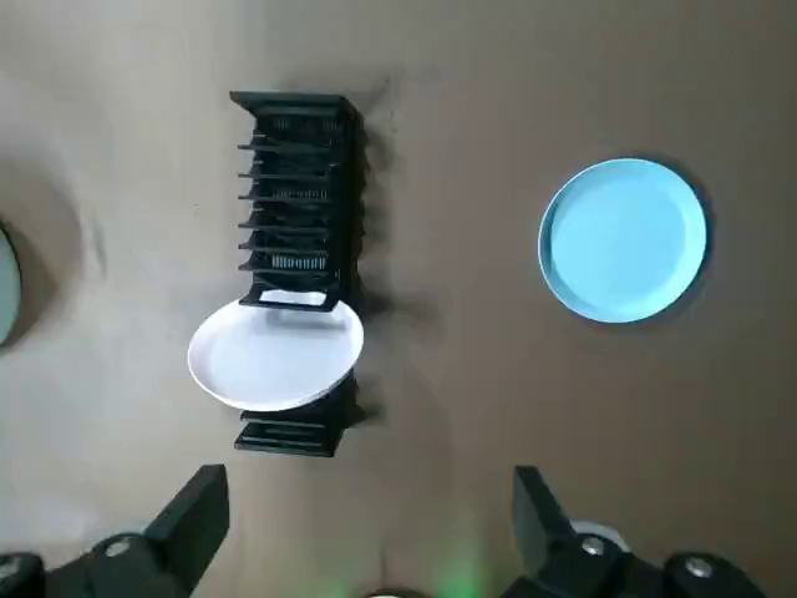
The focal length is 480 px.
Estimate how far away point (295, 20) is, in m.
0.54
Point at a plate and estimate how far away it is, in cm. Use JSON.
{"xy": [620, 246], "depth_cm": 55.7}
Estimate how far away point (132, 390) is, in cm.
64.9
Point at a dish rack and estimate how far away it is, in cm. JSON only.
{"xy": [305, 173], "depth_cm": 53.8}
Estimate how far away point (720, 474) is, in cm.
60.4
